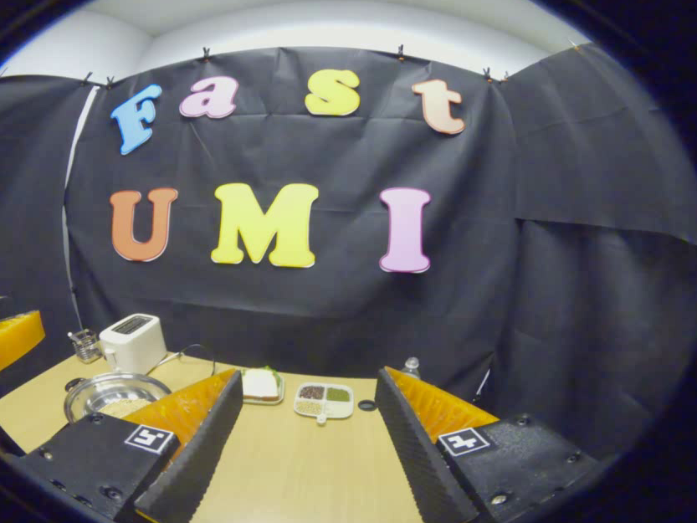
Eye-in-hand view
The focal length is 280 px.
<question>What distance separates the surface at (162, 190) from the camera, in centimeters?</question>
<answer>Looks like 76.6 centimeters.</answer>
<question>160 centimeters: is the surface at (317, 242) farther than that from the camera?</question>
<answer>no</answer>
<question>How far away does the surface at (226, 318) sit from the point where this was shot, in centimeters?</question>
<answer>Roughly 85.1 centimeters.</answer>
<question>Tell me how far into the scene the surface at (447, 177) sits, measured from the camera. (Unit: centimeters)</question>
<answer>Close to 87.1 centimeters.</answer>
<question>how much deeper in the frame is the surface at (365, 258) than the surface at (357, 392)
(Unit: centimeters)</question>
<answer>17.8 centimeters, approximately.</answer>
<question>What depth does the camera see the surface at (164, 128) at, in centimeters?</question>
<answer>Approximately 73.7 centimeters.</answer>
